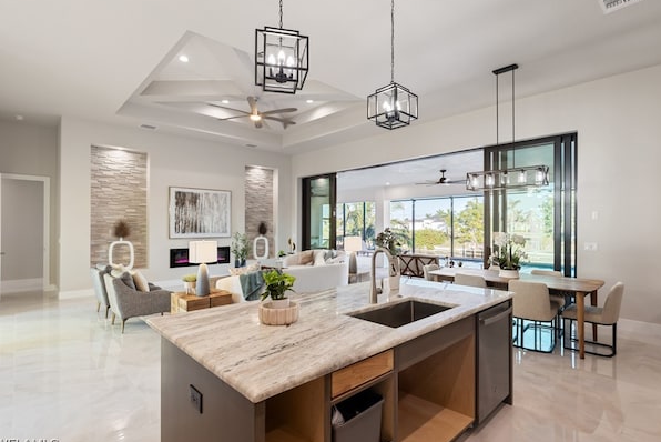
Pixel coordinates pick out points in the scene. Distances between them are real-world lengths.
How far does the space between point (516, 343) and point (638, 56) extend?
12.0 feet

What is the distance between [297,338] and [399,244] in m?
1.15

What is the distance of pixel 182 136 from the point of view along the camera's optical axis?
7.67 m

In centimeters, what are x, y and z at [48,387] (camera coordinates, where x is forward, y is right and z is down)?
(296, -238, 140)

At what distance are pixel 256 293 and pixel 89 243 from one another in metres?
4.26

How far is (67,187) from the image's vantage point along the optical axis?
251 inches

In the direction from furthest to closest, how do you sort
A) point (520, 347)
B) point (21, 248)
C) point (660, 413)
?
point (21, 248), point (520, 347), point (660, 413)

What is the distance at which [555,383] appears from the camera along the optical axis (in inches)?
116

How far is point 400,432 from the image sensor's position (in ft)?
6.73

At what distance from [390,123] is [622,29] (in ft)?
9.32

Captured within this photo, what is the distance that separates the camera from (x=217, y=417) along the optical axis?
1327 millimetres

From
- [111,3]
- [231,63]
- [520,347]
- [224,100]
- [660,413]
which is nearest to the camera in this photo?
[660,413]

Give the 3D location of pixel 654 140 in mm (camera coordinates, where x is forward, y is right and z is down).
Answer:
(4207, 4045, -1002)

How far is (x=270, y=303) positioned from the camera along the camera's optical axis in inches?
71.7

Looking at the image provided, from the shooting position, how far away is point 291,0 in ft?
9.82

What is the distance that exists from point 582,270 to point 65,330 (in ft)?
22.9

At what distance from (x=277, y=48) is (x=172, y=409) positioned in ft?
6.69

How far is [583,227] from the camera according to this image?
4738 mm

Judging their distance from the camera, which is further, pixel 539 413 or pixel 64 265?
pixel 64 265

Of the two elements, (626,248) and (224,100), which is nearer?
(626,248)

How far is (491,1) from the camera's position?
2994 millimetres

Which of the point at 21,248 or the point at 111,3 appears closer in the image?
the point at 111,3

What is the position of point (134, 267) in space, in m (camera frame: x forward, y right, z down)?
(7.26, -4.07, 0.96)
